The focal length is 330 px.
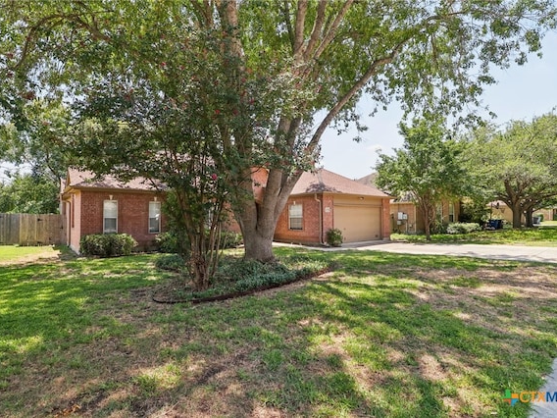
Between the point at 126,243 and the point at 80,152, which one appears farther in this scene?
the point at 126,243

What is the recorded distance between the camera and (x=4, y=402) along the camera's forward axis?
2772 mm

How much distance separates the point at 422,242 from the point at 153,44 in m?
16.9

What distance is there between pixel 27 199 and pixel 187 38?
30064 mm

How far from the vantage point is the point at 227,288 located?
254 inches

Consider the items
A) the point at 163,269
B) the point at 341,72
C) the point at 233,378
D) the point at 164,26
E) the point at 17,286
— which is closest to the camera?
the point at 233,378

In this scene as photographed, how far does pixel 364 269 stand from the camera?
362 inches

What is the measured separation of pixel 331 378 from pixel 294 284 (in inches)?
166

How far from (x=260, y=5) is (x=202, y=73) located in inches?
219

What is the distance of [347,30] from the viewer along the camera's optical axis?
10.7 meters

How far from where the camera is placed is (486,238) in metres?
19.5

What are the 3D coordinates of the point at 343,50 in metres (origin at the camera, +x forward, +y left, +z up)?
(11.07, -2.16, 5.27)

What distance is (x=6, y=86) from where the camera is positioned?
19.2 ft

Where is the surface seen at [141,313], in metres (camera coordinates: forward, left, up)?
(5.23, 2.18, -1.66)

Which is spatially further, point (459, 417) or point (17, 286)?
point (17, 286)

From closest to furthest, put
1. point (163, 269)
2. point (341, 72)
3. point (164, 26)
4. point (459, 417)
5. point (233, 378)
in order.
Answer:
point (459, 417) → point (233, 378) → point (164, 26) → point (163, 269) → point (341, 72)

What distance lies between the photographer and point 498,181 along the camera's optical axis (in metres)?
22.0

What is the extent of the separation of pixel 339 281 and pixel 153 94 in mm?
5402

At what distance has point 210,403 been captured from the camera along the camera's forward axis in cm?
277

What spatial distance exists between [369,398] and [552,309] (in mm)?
4439

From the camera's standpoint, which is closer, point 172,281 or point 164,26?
point 164,26

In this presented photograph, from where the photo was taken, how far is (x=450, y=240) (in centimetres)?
1885

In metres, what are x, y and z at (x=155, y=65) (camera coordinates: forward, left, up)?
(5.69, 2.13, 2.49)
